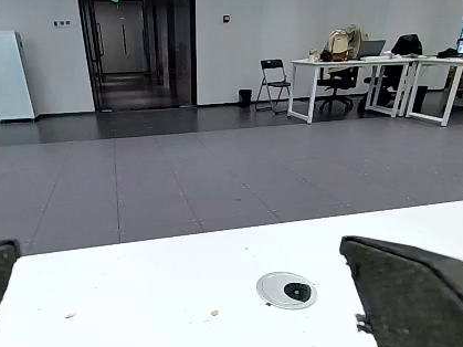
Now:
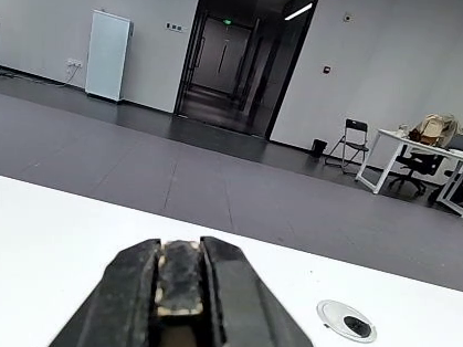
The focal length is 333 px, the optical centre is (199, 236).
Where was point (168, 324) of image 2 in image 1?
moved
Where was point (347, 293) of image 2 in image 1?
[284, 258]
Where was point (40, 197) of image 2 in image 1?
out of view
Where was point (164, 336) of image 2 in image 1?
moved
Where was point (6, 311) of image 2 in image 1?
out of view
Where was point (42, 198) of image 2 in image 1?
out of view
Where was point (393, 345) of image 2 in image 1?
[338, 297]
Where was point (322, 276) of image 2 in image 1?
[260, 250]
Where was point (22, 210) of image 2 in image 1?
out of view
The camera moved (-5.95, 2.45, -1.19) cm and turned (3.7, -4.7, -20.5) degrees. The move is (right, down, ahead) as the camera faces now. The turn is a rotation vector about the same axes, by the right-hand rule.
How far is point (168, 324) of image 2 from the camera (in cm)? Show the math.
In image 1: it moved, so can't triangulate
Depth by eye ≈ 6.7 cm
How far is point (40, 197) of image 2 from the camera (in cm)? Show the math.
In image 1: out of view, so can't triangulate
Depth by eye ≈ 41.4 cm
